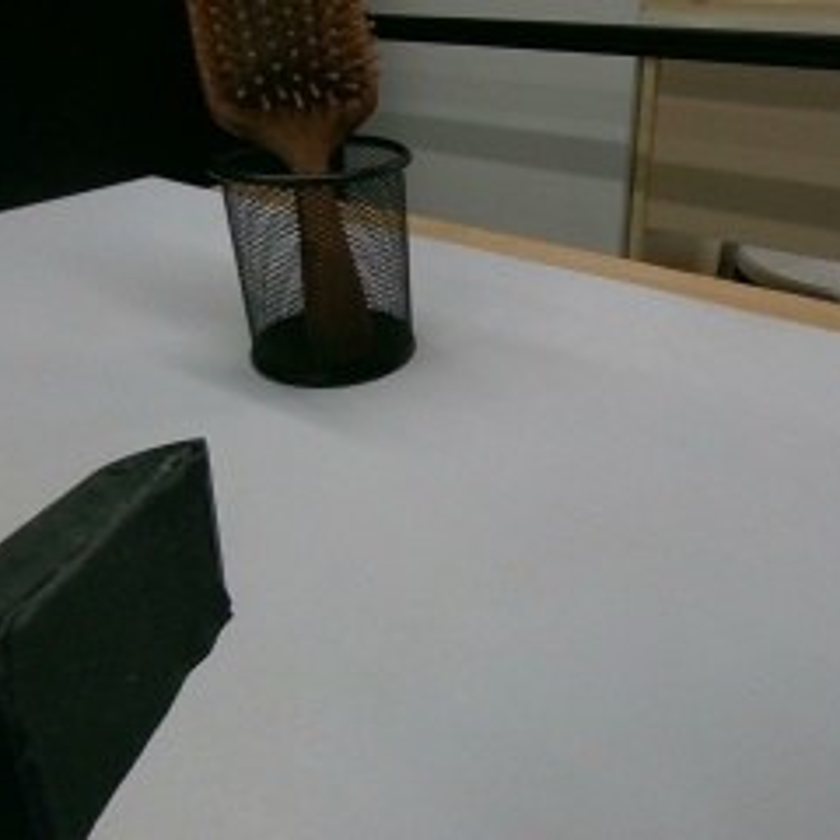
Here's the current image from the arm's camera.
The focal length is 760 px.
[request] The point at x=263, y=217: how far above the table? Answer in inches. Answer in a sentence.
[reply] Its height is 3.2 in.
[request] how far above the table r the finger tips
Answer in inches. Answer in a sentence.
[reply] The drop is 4.3 in.
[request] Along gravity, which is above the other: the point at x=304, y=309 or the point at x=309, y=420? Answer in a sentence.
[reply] The point at x=304, y=309 is higher.
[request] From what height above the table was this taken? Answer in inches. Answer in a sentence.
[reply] It's 6.8 in up.
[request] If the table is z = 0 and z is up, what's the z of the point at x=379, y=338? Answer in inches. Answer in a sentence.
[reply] Its height is 0.7 in.
